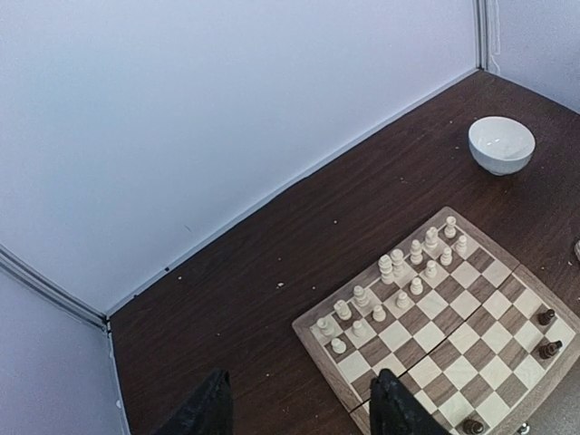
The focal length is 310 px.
<question>what is distance of pixel <425, 45> to the camera</question>
<answer>57.8 centimeters</answer>
<question>From the camera's point of view, is pixel <500, 228> more than 20 centimeters away? Yes or no?</question>
<answer>yes</answer>
<question>Is the gap between the camera and pixel <72, 159> smaller than 27 centimeters? Yes or no?</question>
<answer>no</answer>
<question>Does pixel <345, 294> appear deeper in the image than pixel <511, 55>? Yes or no?</question>
<answer>no</answer>
<question>If I'm looking through this camera, how far away is pixel <465, 178>?</question>
<answer>47.1 centimeters</answer>
<question>From this vantage point, how far off is pixel <91, 415>?</question>
<answer>38.2 centimeters</answer>
<question>How far is it from pixel <465, 178> over to pixel <500, 228>?</question>
<answer>11.7 centimeters</answer>
<question>What's the straight distance from pixel <345, 294> over to pixel <72, 159>?</question>
<answer>46.8 centimeters</answer>
